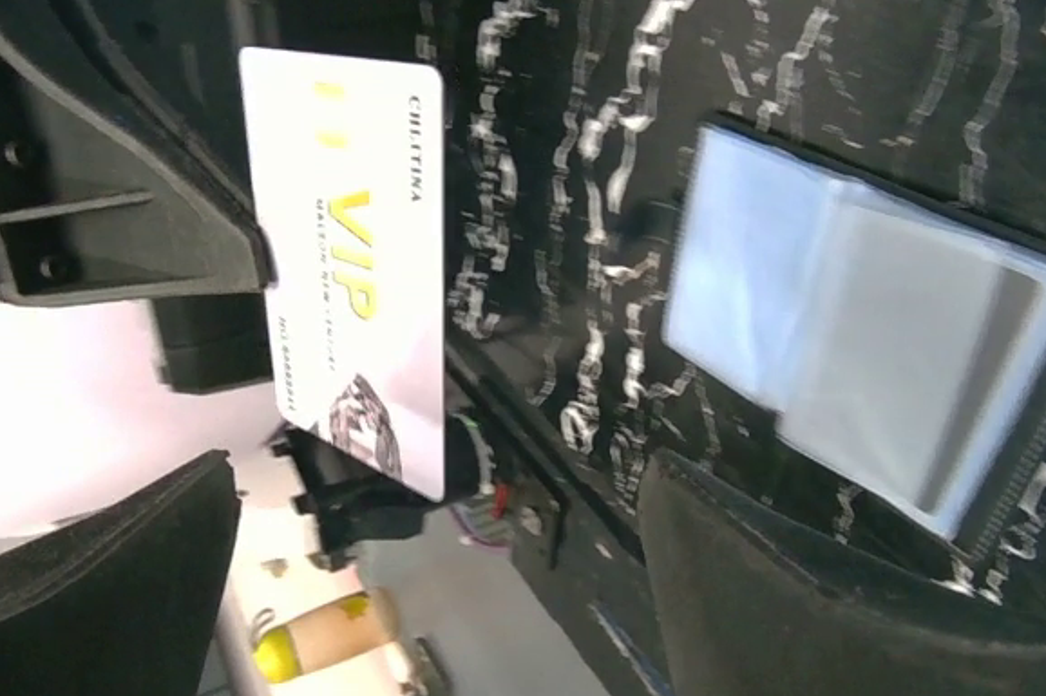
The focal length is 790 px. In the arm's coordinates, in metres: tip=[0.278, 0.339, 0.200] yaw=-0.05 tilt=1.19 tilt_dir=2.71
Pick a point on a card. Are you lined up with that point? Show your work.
Card: pixel (348, 263)
Spot straight below the gripper: (1023, 298)
Error right in the image ~ -0.028 m
Error up in the image ~ 0.031 m
Image right, in the arm's axes = (cos(yaw), sin(yaw)) = (cos(-0.05), sin(-0.05)) = (0.999, -0.050)
Image up, in the arm's axes = (-sin(yaw), cos(yaw)) = (0.050, 0.999)
Move = error right * image right + error up * image up = -0.028 * (0.999, -0.050) + 0.031 * (0.050, 0.999) = (-0.026, 0.032) m
Target = tip + move = (0.278, 0.339) + (-0.026, 0.032) = (0.252, 0.371) m
Distance to move = sqrt((-0.026)**2 + 0.032**2) = 0.041 m
Lined up (within 0.02 m)? 0.041 >= 0.02, so no
